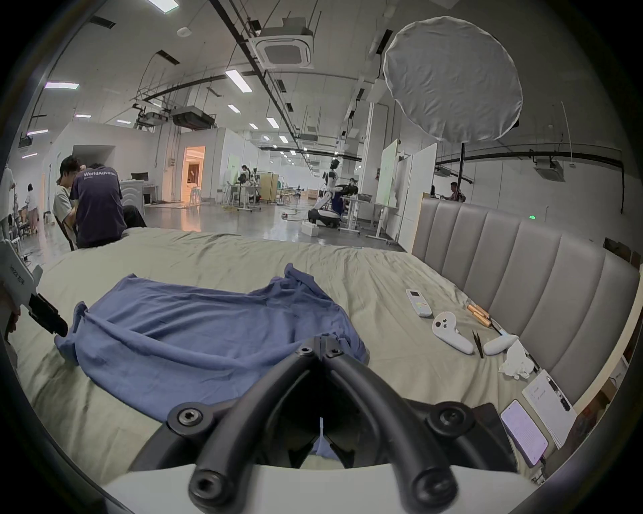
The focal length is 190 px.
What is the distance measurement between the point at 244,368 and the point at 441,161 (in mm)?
10089

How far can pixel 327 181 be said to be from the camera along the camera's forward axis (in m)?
3.859

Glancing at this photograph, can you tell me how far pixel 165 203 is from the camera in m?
5.247

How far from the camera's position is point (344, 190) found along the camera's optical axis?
13.306ft

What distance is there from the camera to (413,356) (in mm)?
325

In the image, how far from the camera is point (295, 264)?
2.312 ft

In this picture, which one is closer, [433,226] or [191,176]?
[433,226]

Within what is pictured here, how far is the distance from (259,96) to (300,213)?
4591mm

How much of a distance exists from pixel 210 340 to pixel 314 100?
7678 mm

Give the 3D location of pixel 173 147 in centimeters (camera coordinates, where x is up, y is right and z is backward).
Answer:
(412.3, -551.5, -487.9)

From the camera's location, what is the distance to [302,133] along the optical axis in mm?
6468

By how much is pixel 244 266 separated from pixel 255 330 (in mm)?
325

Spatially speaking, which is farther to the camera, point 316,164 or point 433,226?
point 316,164

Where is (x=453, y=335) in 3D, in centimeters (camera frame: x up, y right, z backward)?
(-18.2, 30.8, -35.2)

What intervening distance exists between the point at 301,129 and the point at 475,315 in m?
8.019

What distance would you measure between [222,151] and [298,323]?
7.204 m

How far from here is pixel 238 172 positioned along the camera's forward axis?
6.374 m

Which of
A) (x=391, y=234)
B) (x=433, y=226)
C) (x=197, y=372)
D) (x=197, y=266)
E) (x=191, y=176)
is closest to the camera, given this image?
(x=197, y=372)

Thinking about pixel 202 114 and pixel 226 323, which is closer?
pixel 226 323

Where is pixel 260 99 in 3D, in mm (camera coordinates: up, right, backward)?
(5521, -2126, -4903)

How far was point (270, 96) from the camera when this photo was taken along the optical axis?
4.098 metres

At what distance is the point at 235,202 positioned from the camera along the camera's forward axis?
5.679 metres

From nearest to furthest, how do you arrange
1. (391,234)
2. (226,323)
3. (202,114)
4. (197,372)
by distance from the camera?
1. (197,372)
2. (226,323)
3. (391,234)
4. (202,114)
